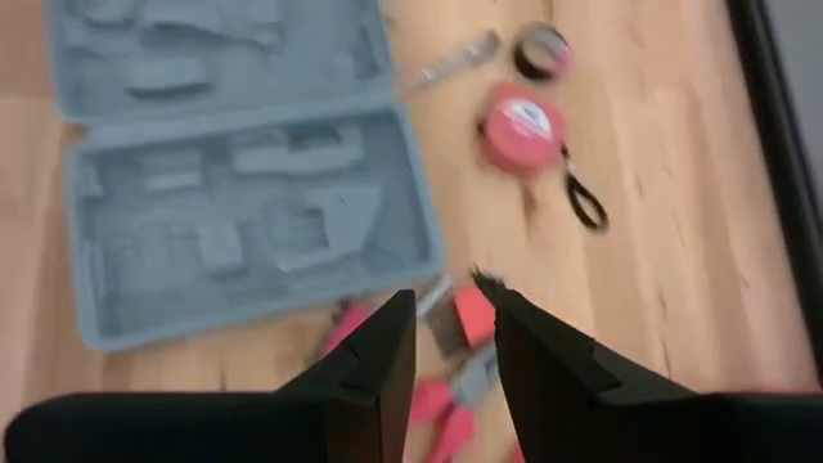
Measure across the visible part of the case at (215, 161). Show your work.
True size ≈ 20.2 cm
Endpoints: (68, 176), (415, 142)
Apparent size = √((415 - 68)² + (176 - 142)²) = 349 px
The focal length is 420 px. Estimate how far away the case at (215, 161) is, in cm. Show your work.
Depth = focal length × true size / apparent size = 420 × 20.2 / 349 = 24.3 cm
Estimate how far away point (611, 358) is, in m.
0.068
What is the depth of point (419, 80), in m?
0.308
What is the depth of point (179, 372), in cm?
23.8
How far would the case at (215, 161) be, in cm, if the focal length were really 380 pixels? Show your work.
Depth = focal length × true size / apparent size = 380 × 20.2 / 349 = 22.0 cm
